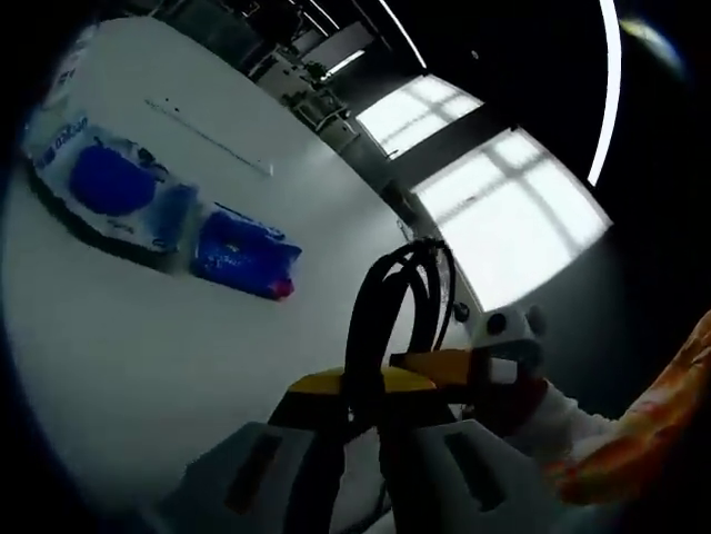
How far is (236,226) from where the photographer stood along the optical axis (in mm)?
223

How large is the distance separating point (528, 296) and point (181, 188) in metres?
2.378

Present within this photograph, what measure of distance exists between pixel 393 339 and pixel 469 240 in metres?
2.115

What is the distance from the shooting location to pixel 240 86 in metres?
0.499

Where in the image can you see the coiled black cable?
(394, 317)

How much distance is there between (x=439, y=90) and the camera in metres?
3.099

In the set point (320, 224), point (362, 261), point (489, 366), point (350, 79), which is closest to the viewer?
point (489, 366)

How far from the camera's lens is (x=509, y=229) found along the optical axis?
6.702ft

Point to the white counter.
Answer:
(122, 367)

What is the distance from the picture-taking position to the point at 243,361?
18.0 centimetres

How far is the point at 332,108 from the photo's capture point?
269.9 centimetres

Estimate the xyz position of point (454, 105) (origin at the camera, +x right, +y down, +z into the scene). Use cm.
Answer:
(144.3, -247.0, 283.3)

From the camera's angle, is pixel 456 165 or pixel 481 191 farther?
pixel 456 165

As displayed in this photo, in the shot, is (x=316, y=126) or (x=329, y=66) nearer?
(x=316, y=126)

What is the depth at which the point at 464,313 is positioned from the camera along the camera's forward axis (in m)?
1.392

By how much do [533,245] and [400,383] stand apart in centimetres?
244.8

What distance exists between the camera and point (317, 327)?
0.975ft

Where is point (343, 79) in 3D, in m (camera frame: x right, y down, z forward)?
(-0.457, -4.579, 4.503)

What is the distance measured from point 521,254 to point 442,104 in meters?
2.688
